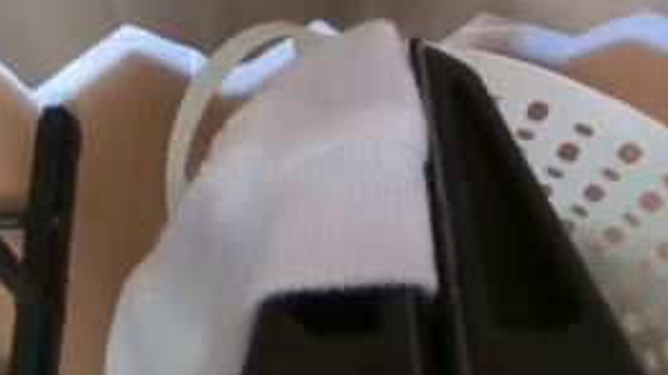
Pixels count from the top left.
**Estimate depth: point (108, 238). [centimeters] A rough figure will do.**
Estimated at 84 centimetres.

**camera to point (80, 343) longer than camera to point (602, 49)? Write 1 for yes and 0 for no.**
0

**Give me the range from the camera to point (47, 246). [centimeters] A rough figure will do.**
Roughly 80 centimetres from the viewpoint.

